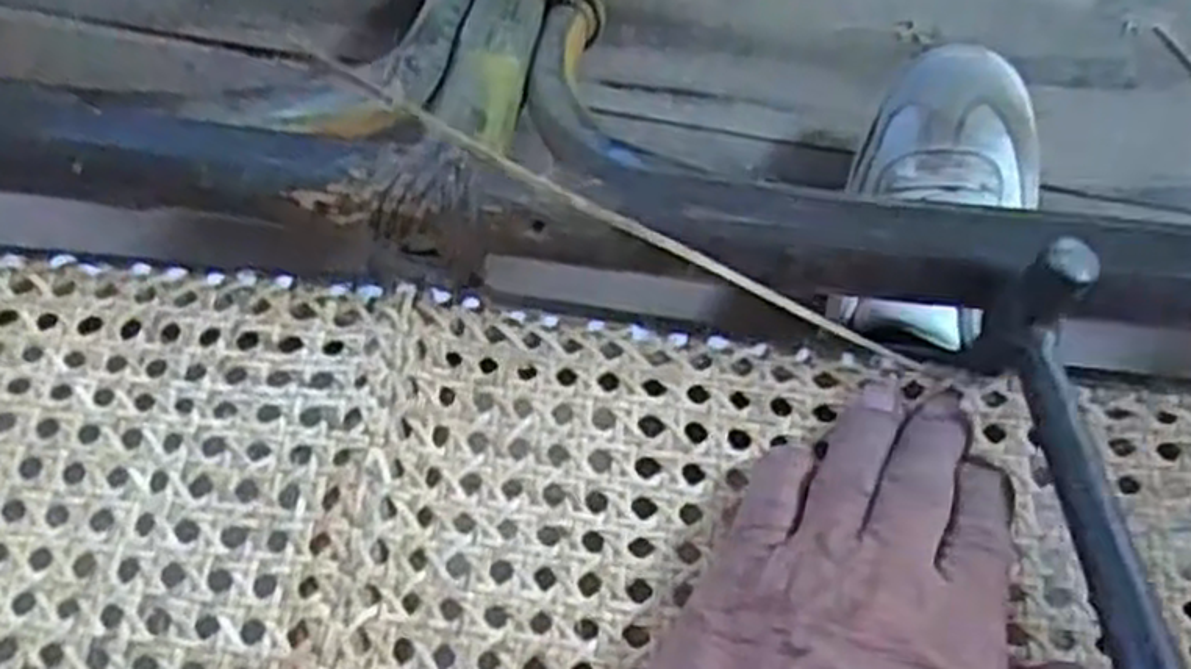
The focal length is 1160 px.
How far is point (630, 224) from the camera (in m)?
0.335
